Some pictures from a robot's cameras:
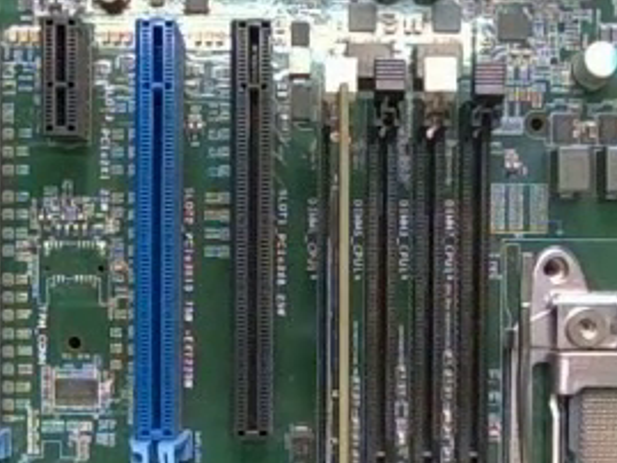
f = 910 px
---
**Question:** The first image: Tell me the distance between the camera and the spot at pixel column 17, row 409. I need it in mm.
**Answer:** 198 mm

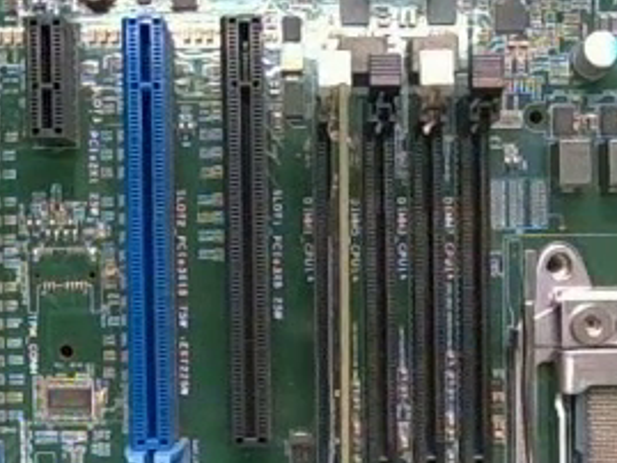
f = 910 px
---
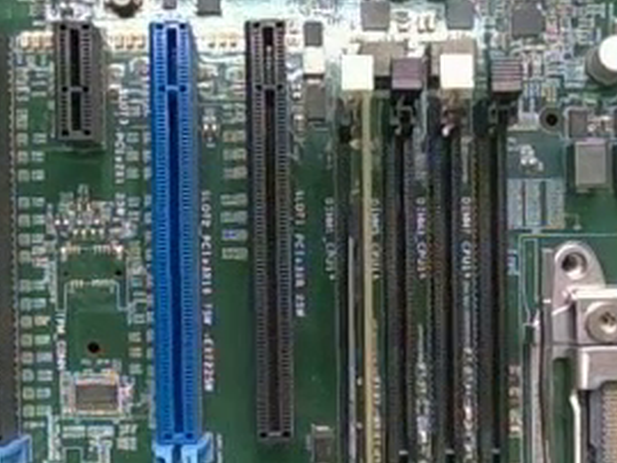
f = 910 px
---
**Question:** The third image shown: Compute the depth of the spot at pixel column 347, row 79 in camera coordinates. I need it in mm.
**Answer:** 183 mm

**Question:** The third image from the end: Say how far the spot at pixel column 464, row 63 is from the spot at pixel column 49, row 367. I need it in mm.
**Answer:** 114 mm

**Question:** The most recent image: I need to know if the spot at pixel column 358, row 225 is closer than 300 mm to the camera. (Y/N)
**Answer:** Y

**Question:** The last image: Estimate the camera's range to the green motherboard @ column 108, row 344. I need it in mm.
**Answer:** 199 mm

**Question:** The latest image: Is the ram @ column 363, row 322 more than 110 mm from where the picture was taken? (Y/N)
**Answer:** Y

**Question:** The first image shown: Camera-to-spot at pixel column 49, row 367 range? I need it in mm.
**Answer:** 199 mm

